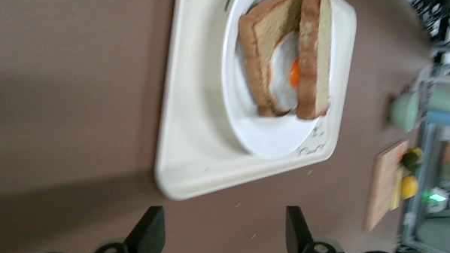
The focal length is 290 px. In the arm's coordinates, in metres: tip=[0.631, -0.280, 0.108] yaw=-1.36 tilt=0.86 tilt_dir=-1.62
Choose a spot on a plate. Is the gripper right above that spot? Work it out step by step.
Plate: at (256, 132)
Going straight down, the gripper lands at: (129, 162)
Offset right in the image ≈ 0.155 m
Offset up in the image ≈ -0.020 m, ignoring height (the point only appears above the landing spot because of the viewpoint)
Image right, in the arm's axes = (cos(yaw), sin(yaw)) = (cos(-1.36), sin(-1.36)) = (0.209, -0.978)
Image up, in the arm's axes = (-sin(yaw), cos(yaw)) = (0.978, 0.209)
Move = offset right * image right + offset up * image up = 0.155 * (0.209, -0.978) + (-0.020) * (0.978, 0.209) = (0.013, -0.156) m
Goal = tip + move = (0.631, -0.280) + (0.013, -0.156) = (0.644, -0.436) m
Length of the move = sqrt(0.013^2 + (-0.156)^2) = 0.157 m
Lined up (within 0.02 m)? 0.157 >= 0.02, so no
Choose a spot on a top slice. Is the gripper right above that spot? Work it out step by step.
Top slice: at (314, 51)
Going straight down, the gripper lands at: (129, 162)
Offset right in the image ≈ 0.173 m
Offset up in the image ≈ 0.077 m
Image right, in the arm's axes = (cos(yaw), sin(yaw)) = (cos(-1.36), sin(-1.36)) = (0.209, -0.978)
Image up, in the arm's axes = (-sin(yaw), cos(yaw)) = (0.978, 0.209)
Move = offset right * image right + offset up * image up = 0.173 * (0.209, -0.978) + 0.077 * (0.978, 0.209) = (0.111, -0.153) m
Goal = tip + move = (0.631, -0.280) + (0.111, -0.153) = (0.742, -0.433) m
Length of the move = sqrt(0.111^2 + (-0.153)^2) = 0.189 m
Lined up (within 0.02 m)? 0.189 >= 0.02, so no
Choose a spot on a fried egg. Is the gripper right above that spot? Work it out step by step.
Fried egg: at (283, 74)
Going straight down, the gripper lands at: (129, 162)
Offset right in the image ≈ 0.173 m
Offset up in the image ≈ 0.050 m
Image right, in the arm's axes = (cos(yaw), sin(yaw)) = (cos(-1.36), sin(-1.36)) = (0.209, -0.978)
Image up, in the arm's axes = (-sin(yaw), cos(yaw)) = (0.978, 0.209)
Move = offset right * image right + offset up * image up = 0.173 * (0.209, -0.978) + 0.050 * (0.978, 0.209) = (0.085, -0.159) m
Goal = tip + move = (0.631, -0.280) + (0.085, -0.159) = (0.716, -0.439) m
Length of the move = sqrt(0.085^2 + (-0.159)^2) = 0.180 m
Lined up (within 0.02 m)? 0.180 >= 0.02, so no
